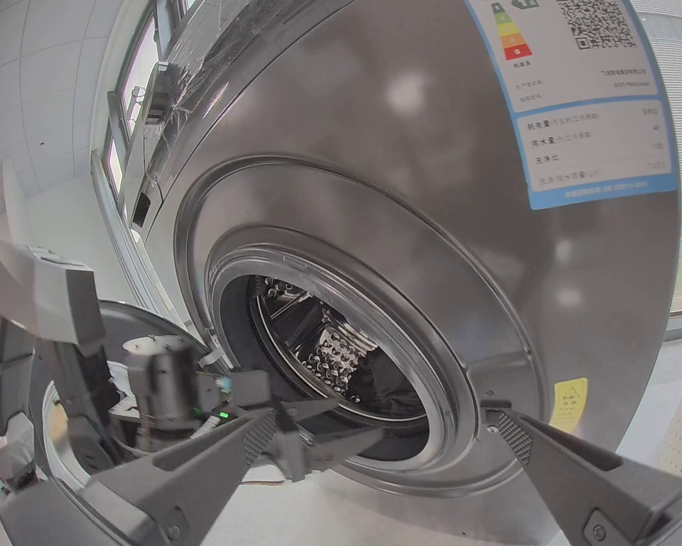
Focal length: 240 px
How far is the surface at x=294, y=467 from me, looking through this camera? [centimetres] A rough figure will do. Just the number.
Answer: 16
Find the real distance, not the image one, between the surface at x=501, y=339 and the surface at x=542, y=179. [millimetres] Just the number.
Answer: 84
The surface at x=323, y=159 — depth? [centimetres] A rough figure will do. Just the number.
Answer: 12
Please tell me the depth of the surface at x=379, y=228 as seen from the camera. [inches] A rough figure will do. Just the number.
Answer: 5
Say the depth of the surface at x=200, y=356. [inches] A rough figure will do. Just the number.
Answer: 14
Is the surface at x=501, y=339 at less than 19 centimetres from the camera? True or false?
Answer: true
